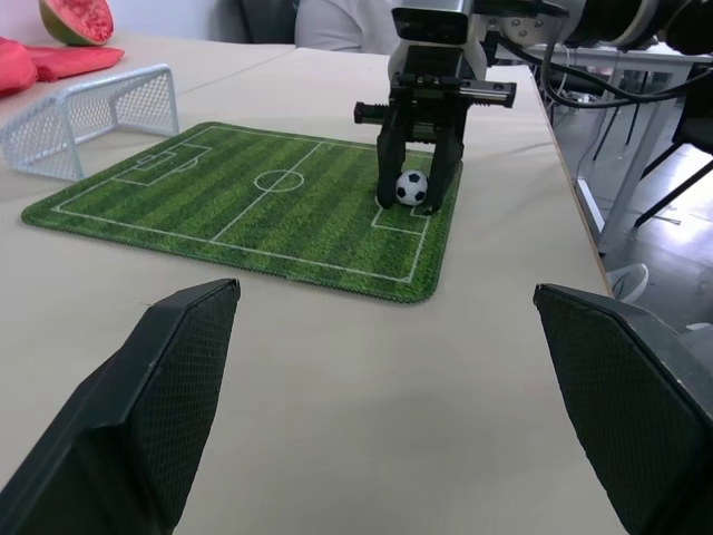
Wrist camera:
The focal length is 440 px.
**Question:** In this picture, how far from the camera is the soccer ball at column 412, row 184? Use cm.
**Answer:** 26.1 cm.

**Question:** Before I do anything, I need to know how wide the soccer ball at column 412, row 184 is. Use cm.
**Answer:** It measures about 1.8 cm.

